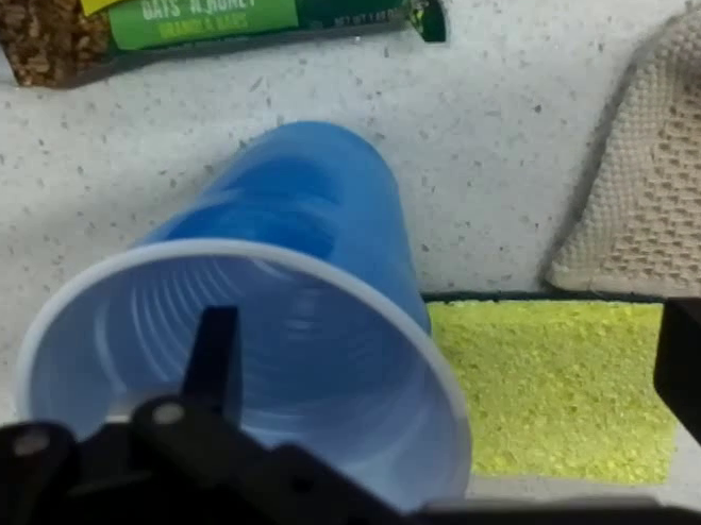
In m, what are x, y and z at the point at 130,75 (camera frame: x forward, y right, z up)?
(0.240, -0.069, 0.059)

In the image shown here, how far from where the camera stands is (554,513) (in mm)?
97

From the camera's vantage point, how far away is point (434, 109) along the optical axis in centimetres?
24.0

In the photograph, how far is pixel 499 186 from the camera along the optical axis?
0.25 m

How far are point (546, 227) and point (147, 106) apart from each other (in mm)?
134

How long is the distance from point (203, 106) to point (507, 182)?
9.9 cm

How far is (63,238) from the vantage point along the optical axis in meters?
0.27

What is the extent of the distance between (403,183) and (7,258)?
144 mm

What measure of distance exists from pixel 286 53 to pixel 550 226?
3.95 inches

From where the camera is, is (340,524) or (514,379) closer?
(340,524)

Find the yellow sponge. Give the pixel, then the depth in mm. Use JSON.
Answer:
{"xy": [563, 391], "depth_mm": 272}

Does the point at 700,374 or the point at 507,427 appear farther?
the point at 507,427

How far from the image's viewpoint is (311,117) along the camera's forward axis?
24.3 cm

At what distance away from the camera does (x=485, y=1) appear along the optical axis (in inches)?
8.82

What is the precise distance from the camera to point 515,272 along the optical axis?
0.26 m

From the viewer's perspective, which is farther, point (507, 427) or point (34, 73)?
point (507, 427)

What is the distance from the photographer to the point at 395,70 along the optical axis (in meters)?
0.23

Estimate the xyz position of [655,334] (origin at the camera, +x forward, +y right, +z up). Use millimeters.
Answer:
(256, 97, -23)

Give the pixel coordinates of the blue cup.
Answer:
[323, 190]
